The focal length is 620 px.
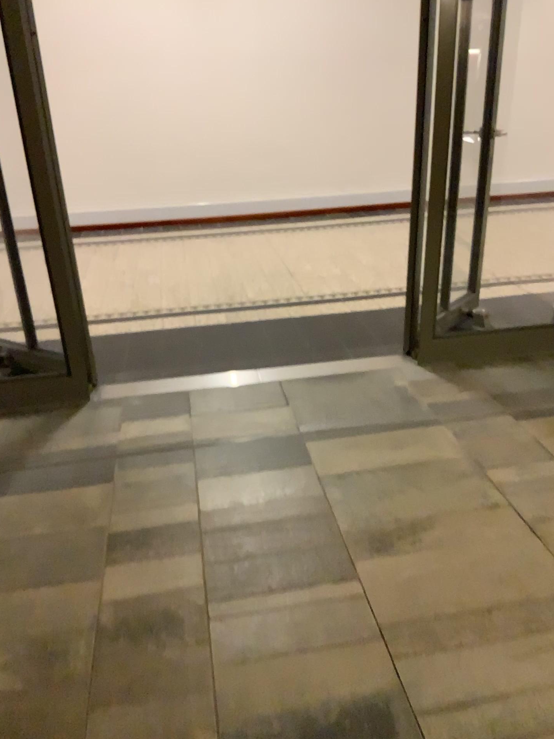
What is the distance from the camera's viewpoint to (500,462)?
7.82 ft

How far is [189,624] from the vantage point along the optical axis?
1728mm

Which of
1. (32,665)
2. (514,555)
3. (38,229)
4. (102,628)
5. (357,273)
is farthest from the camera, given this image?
(357,273)

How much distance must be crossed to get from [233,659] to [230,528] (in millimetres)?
519

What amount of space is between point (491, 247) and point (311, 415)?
2.66 m

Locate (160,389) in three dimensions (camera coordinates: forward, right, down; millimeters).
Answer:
(3070, -575, 99)

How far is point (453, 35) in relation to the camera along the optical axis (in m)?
2.59

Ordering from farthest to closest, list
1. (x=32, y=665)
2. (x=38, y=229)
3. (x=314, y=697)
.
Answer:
(x=38, y=229) > (x=32, y=665) > (x=314, y=697)

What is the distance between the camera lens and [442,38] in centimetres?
258

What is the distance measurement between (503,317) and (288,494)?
2197mm

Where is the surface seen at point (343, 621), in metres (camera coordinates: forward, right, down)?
(1.72, 0.18, 0.69)

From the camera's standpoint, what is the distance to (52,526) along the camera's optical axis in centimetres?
214

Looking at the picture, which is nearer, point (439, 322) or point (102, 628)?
point (102, 628)

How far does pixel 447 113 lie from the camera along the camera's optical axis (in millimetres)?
2776

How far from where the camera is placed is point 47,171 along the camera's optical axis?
265cm

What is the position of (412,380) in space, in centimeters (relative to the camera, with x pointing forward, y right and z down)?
(303, 66, 6)

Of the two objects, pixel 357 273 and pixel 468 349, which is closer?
pixel 468 349

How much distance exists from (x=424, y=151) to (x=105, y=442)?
1933 mm

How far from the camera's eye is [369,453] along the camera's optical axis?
2.48 m

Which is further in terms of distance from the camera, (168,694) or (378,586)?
(378,586)

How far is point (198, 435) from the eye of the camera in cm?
266

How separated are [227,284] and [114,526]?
2688 mm

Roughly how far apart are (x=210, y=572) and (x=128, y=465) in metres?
0.72
